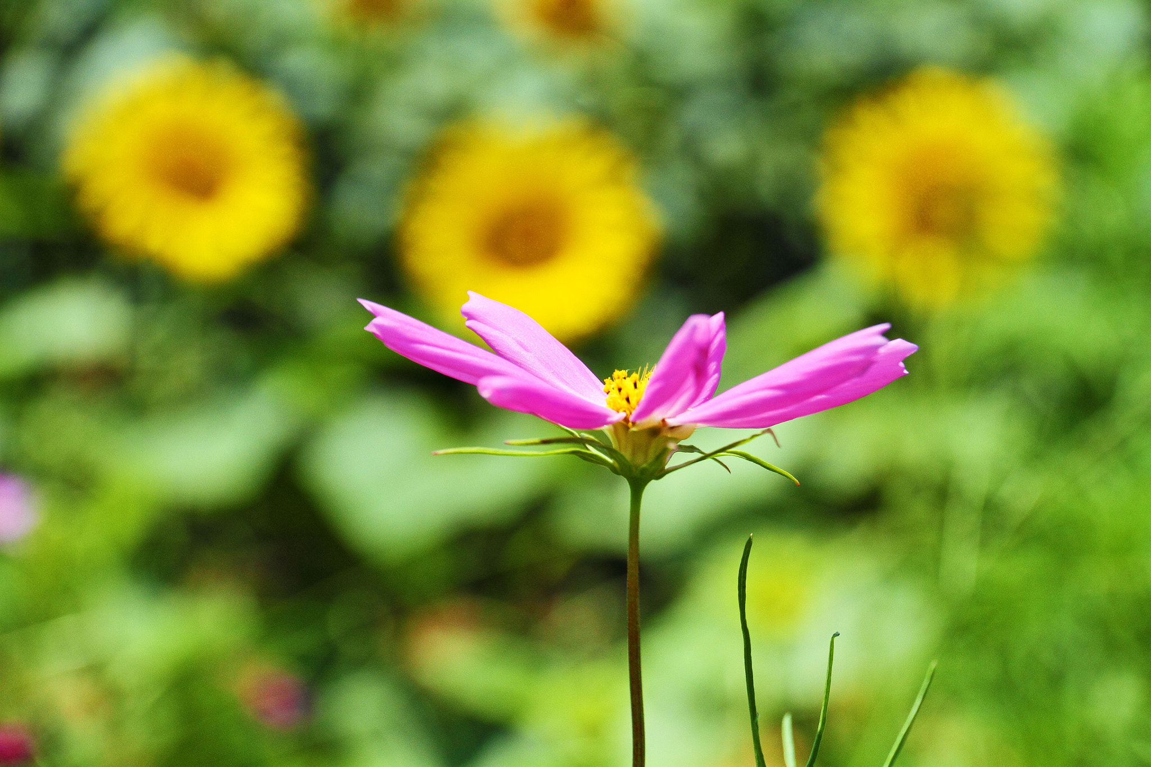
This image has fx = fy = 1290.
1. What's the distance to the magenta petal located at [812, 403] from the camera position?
About 7.5 inches.
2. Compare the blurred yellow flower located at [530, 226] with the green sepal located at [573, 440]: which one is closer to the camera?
The green sepal.
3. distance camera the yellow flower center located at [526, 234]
About 23.4 inches.
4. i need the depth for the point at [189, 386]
About 24.3 inches.
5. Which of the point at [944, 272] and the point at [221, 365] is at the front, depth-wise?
The point at [944, 272].
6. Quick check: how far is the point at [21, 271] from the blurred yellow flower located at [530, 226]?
About 11.3 inches.
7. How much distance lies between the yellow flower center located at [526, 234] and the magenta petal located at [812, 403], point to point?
About 16.3 inches.
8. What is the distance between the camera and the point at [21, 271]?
About 26.9 inches.
